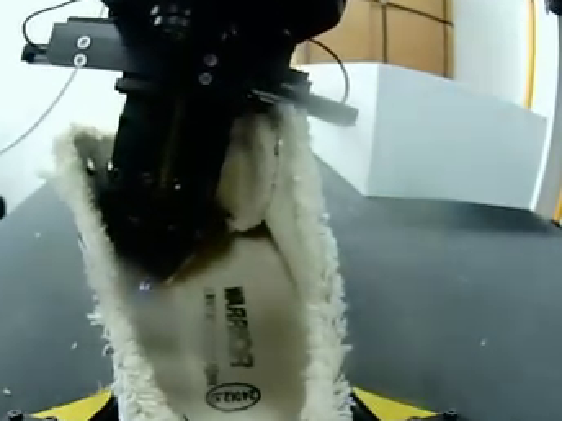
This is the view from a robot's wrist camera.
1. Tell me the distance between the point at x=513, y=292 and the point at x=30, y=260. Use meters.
Approximately 0.361m.
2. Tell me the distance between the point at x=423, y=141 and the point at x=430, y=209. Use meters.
Approximately 0.075m.
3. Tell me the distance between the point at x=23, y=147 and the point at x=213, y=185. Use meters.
Approximately 1.693m.
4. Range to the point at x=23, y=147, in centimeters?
Close to 130.6cm.
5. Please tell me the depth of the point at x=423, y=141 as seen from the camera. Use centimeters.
The camera is 35.5cm from the point at x=423, y=141.
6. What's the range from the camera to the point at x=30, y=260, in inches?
It's about 8.0in away.
